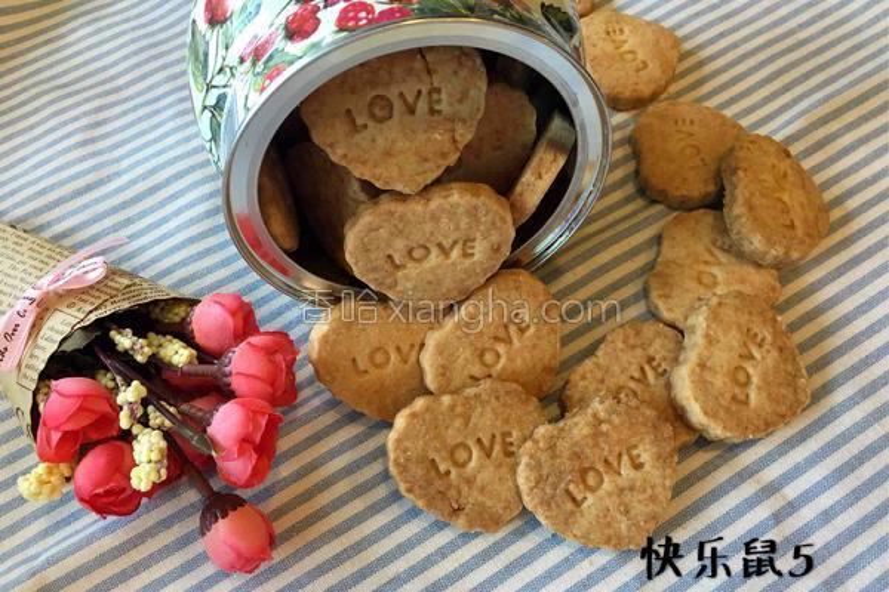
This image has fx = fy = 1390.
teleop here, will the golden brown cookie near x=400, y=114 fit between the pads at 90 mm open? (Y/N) Y.
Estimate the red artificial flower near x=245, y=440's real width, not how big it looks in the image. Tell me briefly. Something like 20 mm.
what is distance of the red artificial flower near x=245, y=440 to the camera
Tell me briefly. Looks like 393 mm.
